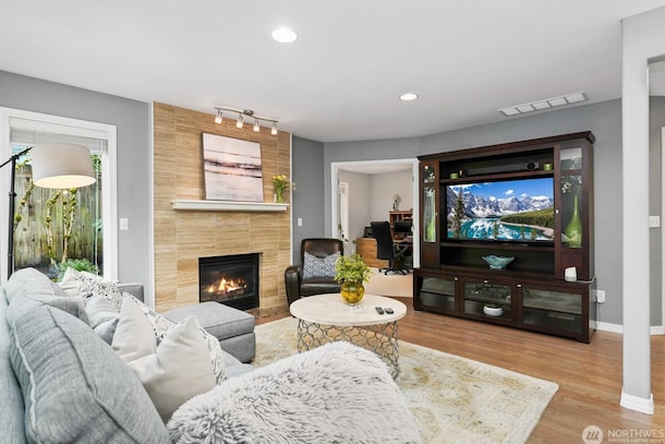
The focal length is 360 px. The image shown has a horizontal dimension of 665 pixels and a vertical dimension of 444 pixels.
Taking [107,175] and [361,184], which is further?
[361,184]

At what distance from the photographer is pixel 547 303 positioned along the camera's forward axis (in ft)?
12.4

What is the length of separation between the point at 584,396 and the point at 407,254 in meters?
5.47

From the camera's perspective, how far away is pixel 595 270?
391cm

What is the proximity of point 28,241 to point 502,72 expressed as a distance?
4385 millimetres

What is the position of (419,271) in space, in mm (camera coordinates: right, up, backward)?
(1142, -645, -4741)

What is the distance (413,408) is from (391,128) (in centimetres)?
356

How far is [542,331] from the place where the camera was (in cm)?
375

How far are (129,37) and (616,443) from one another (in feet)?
12.7

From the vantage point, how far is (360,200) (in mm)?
9540

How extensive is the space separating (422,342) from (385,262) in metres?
5.01

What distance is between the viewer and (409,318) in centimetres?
445

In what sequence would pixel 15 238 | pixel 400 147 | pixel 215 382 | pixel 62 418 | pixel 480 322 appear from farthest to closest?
1. pixel 400 147
2. pixel 480 322
3. pixel 15 238
4. pixel 215 382
5. pixel 62 418

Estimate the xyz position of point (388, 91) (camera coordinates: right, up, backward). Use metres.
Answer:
(0.55, 1.27, -3.48)

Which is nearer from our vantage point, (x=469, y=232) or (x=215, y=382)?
(x=215, y=382)

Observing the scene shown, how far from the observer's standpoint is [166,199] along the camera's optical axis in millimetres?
3881

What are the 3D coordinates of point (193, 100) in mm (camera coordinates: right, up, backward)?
(-1455, 1268, -3761)

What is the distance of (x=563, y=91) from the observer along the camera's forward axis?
3462mm

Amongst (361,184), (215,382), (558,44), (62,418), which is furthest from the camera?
(361,184)

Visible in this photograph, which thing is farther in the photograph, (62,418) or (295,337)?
(295,337)

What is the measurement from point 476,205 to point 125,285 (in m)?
3.96

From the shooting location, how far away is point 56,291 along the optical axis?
1908mm

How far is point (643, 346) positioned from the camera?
2.22 m
